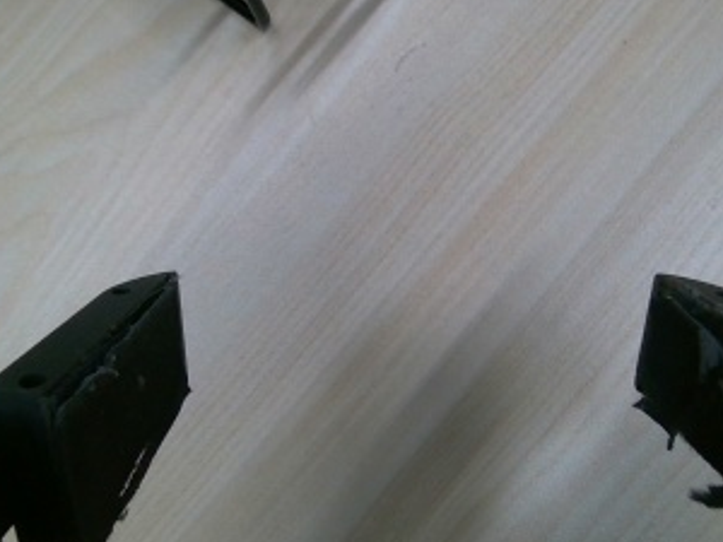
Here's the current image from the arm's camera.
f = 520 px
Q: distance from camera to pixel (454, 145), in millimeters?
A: I'd say 147 millimeters.
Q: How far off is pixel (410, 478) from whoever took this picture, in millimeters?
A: Depth: 137 millimeters.
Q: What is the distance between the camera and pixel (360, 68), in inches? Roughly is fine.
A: 6 inches, roughly.
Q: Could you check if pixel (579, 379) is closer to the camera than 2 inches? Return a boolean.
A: false
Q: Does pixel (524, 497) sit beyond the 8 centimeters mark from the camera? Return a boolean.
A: true
